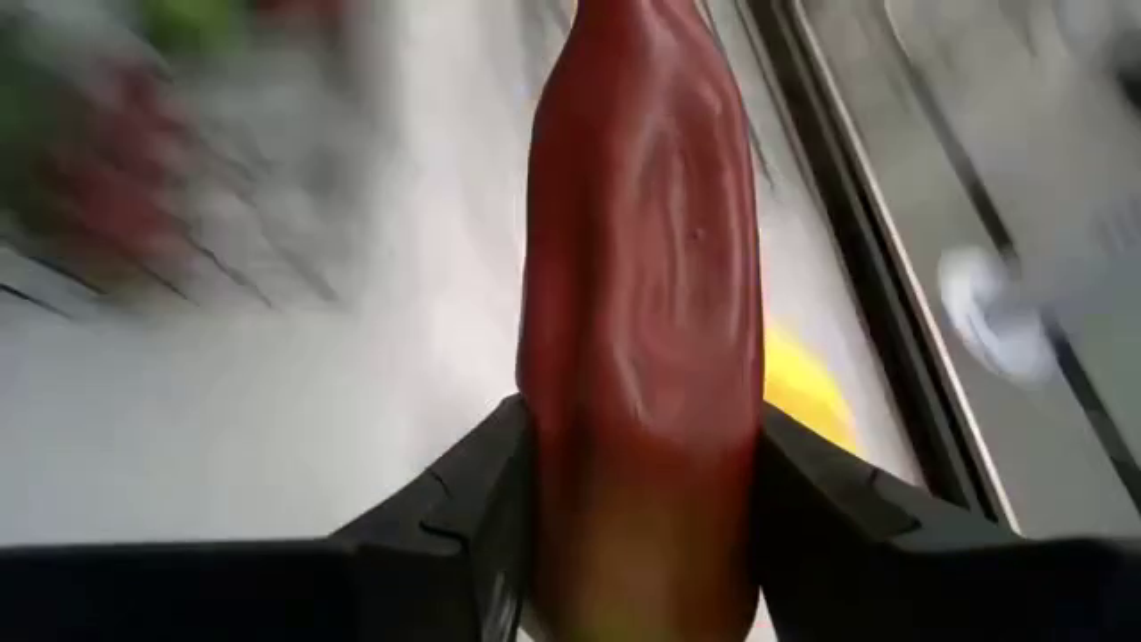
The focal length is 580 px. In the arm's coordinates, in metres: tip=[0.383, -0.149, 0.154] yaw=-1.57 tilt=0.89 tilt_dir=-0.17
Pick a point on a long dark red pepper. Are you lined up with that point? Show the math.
Long dark red pepper: pixel (637, 305)
Going straight down, the gripper lands at: (629, 423)
Offset right in the picture ≈ -0.007 m
Offset up in the picture ≈ 0.009 m
Picture right, in the arm's axes = (cos(yaw), sin(yaw)) = (cos(-1.57), sin(-1.57)) = (0.001, -1.000)
Picture up, in the arm's axes = (-sin(yaw), cos(yaw)) = (1.000, 0.001)
Move = offset right × picture right + offset up × picture up = -0.007 × (0.001, -1.000) + 0.009 × (1.000, 0.001) = (0.009, 0.007) m
New position = tip + move = (0.383, -0.149) + (0.009, 0.007) = (0.392, -0.142) m
Distance to move = √(0.009² + 0.007²) = 0.011 m
Lined up (within 0.02 m)? 0.011 < 0.02, so yes
